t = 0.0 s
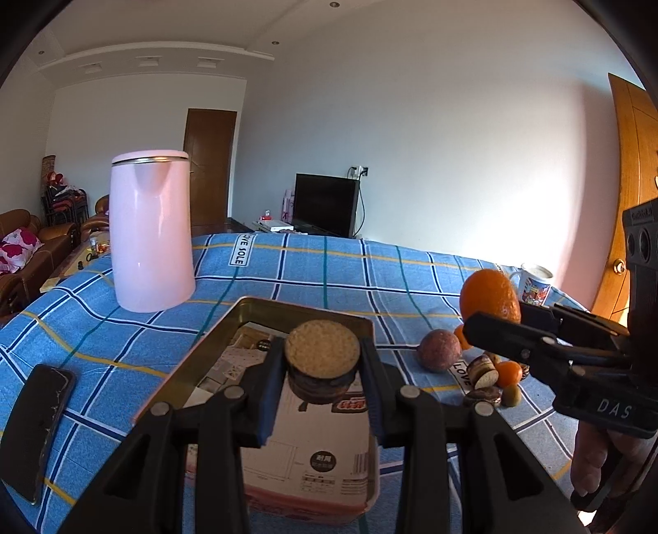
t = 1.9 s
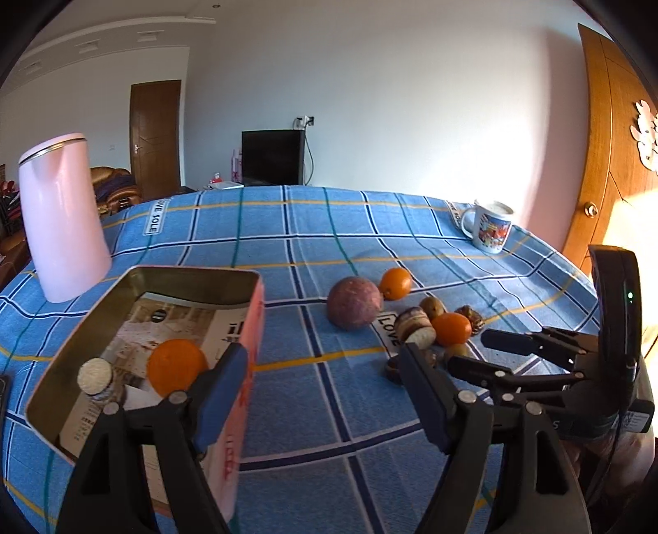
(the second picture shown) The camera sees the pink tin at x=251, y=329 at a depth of seven inches.
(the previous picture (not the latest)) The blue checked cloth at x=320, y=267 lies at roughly eighteen inches from the camera.
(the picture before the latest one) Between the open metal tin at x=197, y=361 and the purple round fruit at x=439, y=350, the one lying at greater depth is the purple round fruit.
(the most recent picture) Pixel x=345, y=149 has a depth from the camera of fifty-seven inches.
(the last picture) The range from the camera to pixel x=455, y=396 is three inches.
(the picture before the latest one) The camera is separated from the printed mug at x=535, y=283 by sixteen inches.
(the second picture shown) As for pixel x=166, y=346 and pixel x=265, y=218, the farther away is pixel x=265, y=218.
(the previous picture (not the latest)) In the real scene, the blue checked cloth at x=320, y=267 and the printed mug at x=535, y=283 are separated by nineteen inches, point to point.
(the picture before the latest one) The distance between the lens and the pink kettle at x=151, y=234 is ten inches.
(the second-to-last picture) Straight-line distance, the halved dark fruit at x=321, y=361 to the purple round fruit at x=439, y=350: seven inches.
